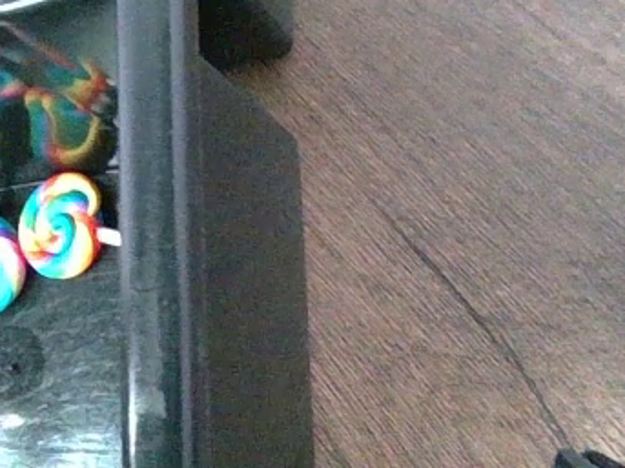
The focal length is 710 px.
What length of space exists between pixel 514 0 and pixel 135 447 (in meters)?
0.12

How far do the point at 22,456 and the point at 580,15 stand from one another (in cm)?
16.4

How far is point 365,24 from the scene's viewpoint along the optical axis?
0.17 m

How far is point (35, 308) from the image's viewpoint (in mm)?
177

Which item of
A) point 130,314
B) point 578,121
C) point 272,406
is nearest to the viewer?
point 130,314

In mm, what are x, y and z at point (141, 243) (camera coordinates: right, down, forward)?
(-21, 1, 85)

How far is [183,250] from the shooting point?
0.08 metres

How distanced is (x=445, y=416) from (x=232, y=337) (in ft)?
0.20

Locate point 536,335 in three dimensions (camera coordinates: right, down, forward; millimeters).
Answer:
(43, 20, 146)

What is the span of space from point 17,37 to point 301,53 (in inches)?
3.14

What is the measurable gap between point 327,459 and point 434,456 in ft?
0.07

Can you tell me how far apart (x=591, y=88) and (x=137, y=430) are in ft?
0.37

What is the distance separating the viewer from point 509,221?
0.15m

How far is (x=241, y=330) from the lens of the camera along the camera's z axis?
0.11m

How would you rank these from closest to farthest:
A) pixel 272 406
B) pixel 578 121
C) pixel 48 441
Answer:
pixel 272 406 → pixel 578 121 → pixel 48 441

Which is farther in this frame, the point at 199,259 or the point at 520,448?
the point at 520,448

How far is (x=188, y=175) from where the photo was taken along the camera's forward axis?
0.09 m

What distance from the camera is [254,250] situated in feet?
0.40

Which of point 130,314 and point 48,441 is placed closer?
point 130,314

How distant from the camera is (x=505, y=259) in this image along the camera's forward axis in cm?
14.9

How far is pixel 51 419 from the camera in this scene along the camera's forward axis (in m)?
0.17

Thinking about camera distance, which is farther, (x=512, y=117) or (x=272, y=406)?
(x=512, y=117)

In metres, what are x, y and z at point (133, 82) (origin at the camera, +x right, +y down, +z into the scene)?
(-0.022, -0.019, 0.087)
